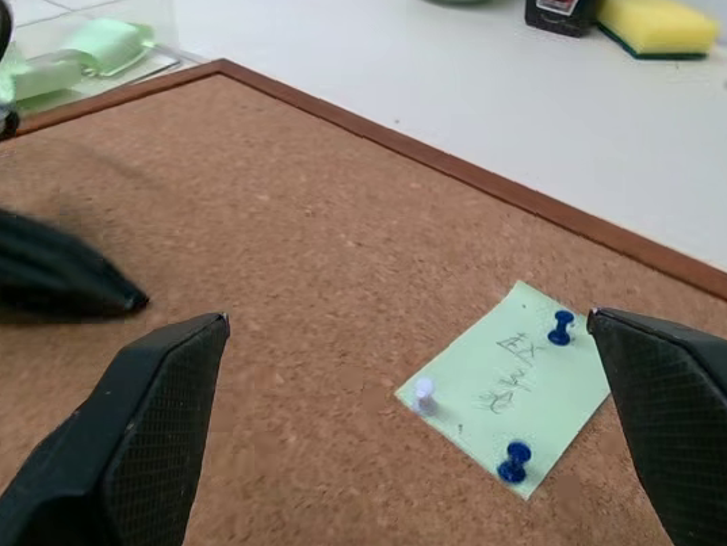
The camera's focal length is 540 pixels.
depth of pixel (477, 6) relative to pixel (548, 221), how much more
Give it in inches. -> 12.3 in.
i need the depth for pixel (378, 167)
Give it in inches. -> 11.2 in.
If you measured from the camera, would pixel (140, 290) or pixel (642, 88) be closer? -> Pixel (140, 290).
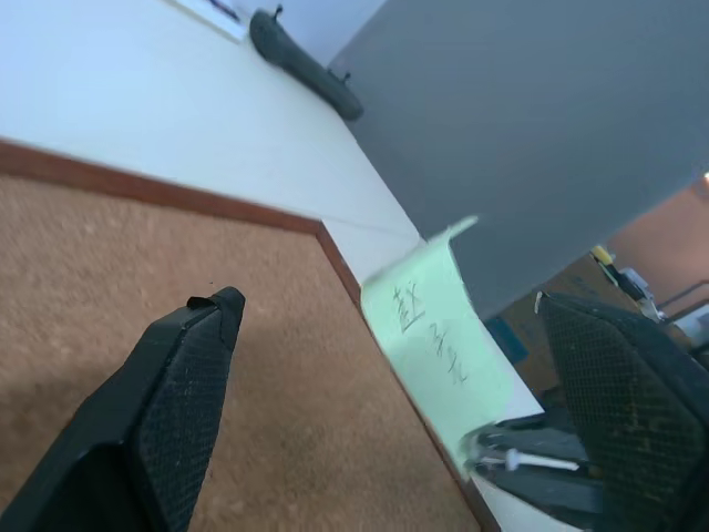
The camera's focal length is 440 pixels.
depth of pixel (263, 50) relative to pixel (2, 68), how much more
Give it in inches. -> 14.3 in.
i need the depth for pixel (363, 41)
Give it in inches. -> 30.7 in.
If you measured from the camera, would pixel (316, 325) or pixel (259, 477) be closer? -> Pixel (259, 477).
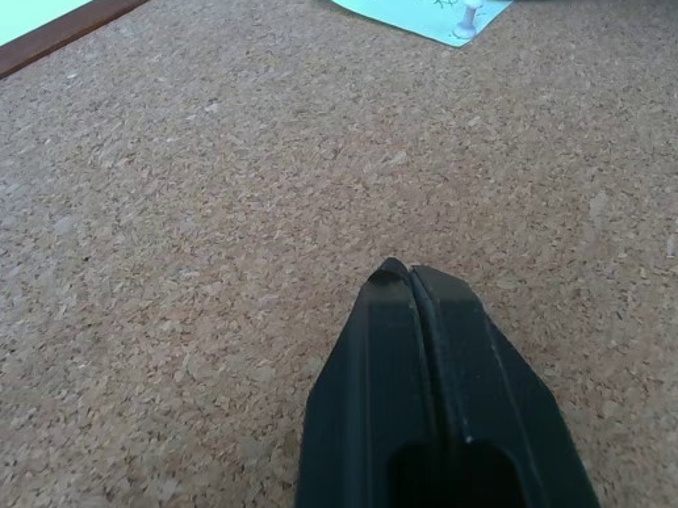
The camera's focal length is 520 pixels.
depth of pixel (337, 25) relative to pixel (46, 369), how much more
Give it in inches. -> 3.0 in.
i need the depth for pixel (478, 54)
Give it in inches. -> 6.4 in.
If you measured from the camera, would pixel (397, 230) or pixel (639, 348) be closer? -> Pixel (639, 348).
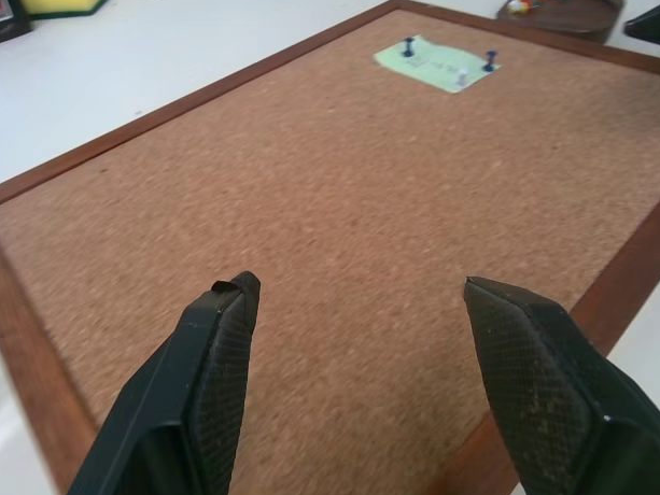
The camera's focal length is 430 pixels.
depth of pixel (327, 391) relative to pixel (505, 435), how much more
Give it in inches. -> 2.6 in.
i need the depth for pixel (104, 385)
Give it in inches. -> 6.2 in.
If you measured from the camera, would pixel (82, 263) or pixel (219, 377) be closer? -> Pixel (219, 377).
